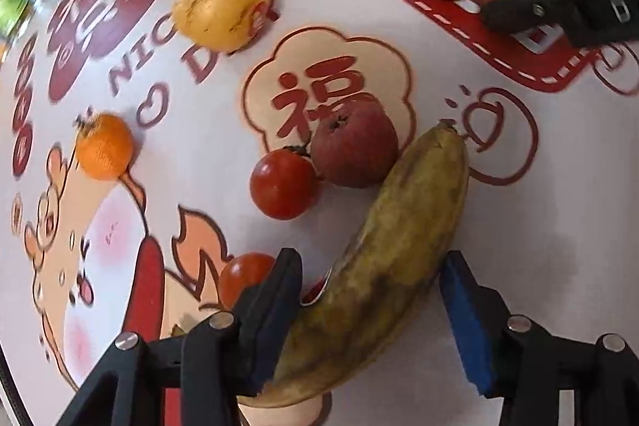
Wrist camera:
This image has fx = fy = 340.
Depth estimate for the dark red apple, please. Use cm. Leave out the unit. 11.5
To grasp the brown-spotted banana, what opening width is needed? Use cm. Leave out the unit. 2.8
